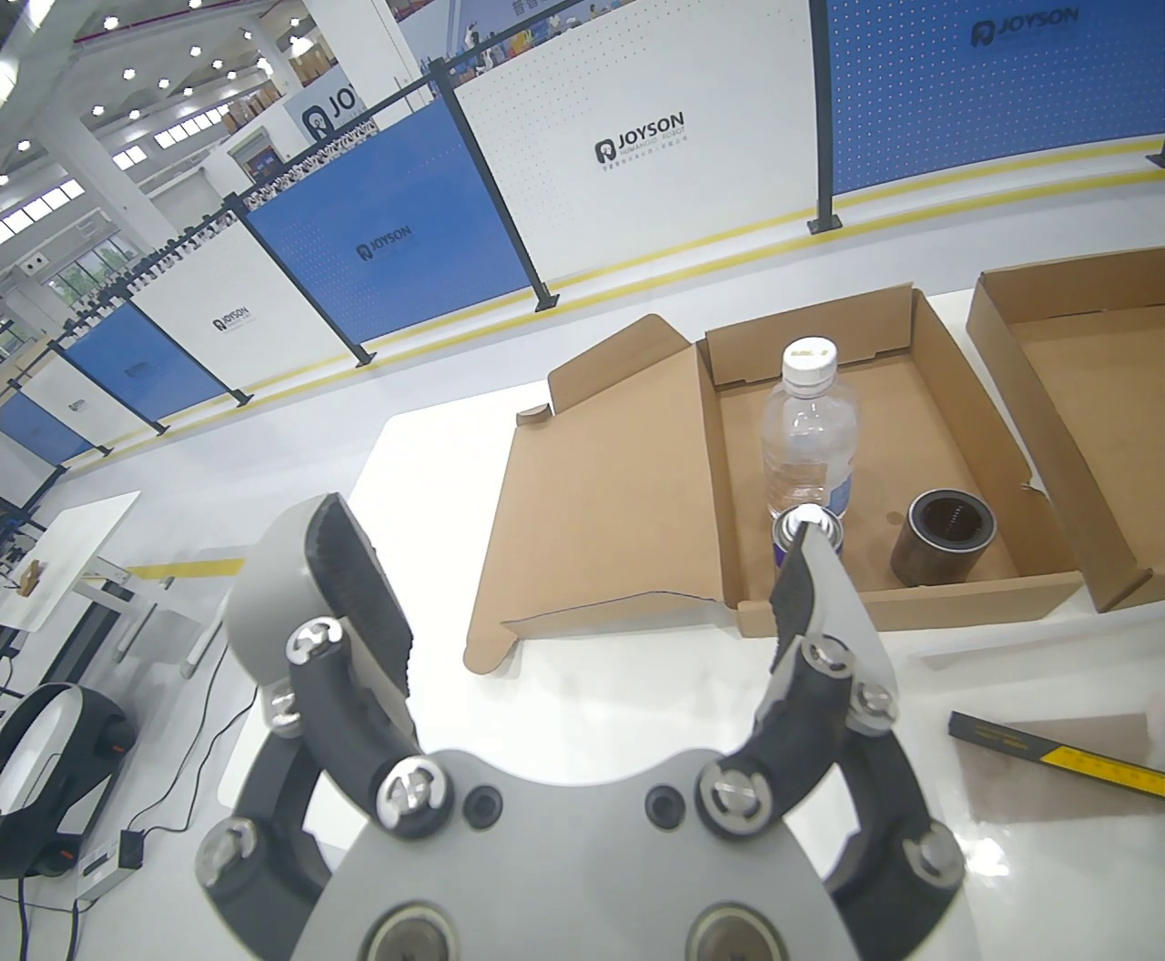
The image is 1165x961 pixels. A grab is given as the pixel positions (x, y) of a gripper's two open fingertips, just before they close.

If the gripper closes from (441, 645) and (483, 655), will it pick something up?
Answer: No

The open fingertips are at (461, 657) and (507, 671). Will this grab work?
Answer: Yes

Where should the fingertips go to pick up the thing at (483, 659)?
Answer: [[456, 654], [514, 668]]

